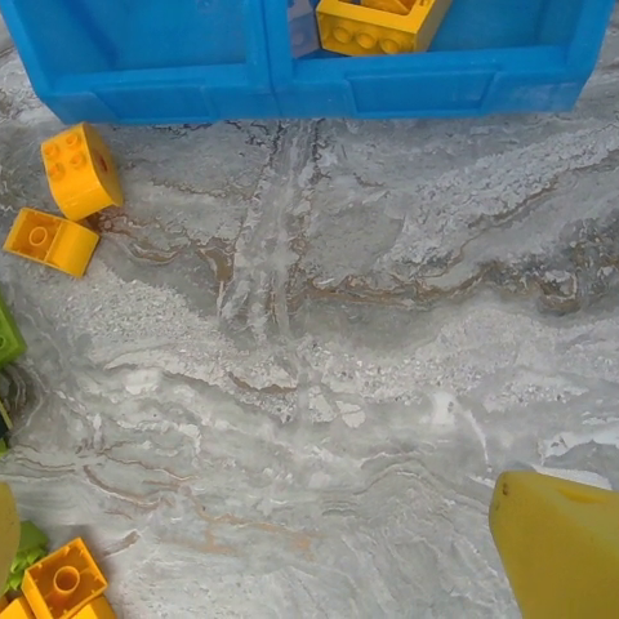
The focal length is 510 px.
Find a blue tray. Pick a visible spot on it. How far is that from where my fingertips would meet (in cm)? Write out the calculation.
Where the fingertips would meet: pixel (253, 500), depth ≈ 9.3 cm
Blue tray: pixel (155, 98), depth ≈ 29.2 cm
Ahead = object depth - fingertip depth = 29.2 - 9.3 = 19.9 cm
Right of the fingertips ≈ -5.5 cm
Down from the fingertips ≈ -15.9 cm
Distance = sqrt(ahead^2 + right^2 + down^2) = sqrt(19.9^2 + (-5.5)^2 + (-15.9)^2) = 26.1 cm
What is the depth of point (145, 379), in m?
0.305
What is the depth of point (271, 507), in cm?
26.8
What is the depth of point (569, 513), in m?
0.073
